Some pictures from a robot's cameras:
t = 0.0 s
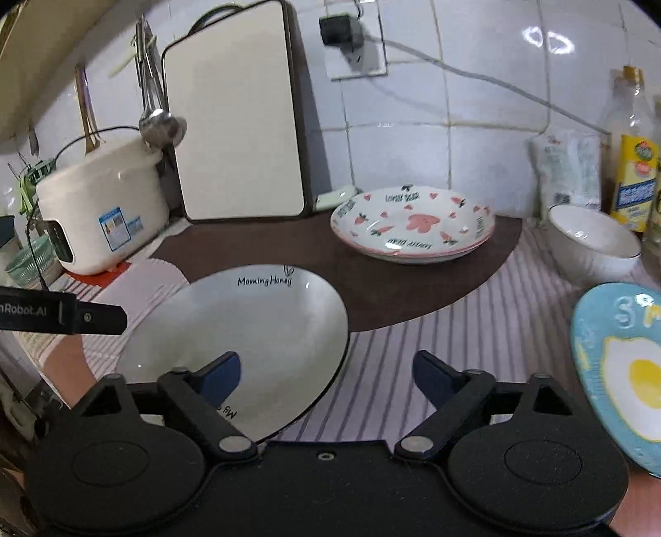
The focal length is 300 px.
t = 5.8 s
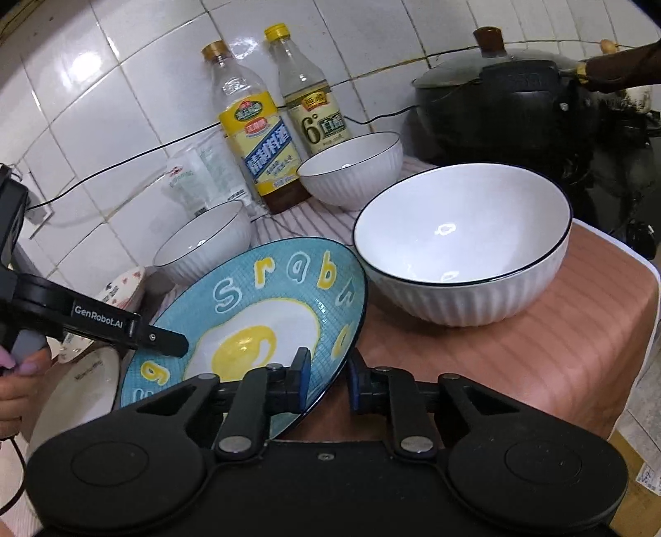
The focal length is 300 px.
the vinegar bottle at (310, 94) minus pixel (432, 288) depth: 22.7 cm
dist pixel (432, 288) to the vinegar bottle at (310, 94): 34.4 cm
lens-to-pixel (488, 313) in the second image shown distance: 12.4 cm
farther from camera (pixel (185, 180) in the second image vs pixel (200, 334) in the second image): pixel (185, 180) in the second image
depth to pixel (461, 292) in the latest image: 11.4 cm
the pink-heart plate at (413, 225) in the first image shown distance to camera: 38.2 cm
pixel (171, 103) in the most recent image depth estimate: 34.8 cm
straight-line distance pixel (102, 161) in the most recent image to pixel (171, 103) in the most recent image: 13.9 cm
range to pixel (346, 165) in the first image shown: 45.6 cm
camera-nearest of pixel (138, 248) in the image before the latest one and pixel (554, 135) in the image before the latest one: pixel (554, 135) in the image before the latest one
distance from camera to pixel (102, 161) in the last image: 35.2 cm
